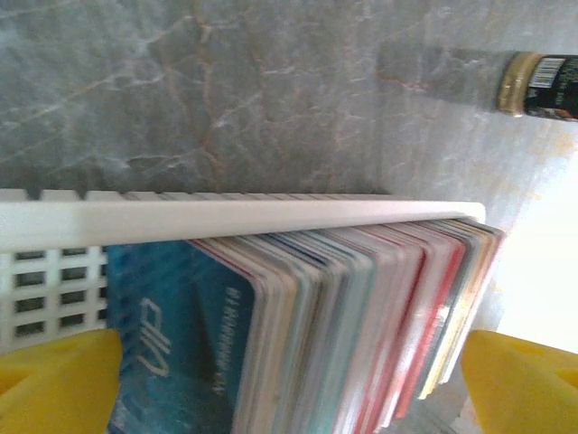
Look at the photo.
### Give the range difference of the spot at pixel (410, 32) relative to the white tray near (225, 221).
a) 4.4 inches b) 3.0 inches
b

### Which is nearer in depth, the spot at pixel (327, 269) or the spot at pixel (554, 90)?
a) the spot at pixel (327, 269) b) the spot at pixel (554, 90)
a

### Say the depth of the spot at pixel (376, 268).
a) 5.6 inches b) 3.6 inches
b

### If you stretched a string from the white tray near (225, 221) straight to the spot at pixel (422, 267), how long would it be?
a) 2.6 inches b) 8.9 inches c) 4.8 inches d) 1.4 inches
a

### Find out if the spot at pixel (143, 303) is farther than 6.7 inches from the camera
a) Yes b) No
b

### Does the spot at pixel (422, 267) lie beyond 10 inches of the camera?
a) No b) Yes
a

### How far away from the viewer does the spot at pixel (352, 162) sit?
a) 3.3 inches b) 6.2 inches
b

